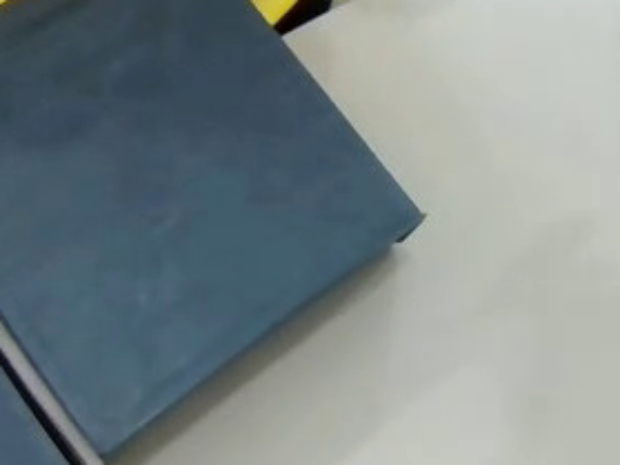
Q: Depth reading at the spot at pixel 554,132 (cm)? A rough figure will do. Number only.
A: 55
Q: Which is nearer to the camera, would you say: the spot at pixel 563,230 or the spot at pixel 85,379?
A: spot at pixel 85,379
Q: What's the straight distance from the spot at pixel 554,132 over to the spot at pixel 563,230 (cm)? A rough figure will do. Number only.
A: 8
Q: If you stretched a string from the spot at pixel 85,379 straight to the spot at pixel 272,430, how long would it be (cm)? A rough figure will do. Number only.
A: 11
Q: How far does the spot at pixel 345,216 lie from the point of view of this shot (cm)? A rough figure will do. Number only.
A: 44
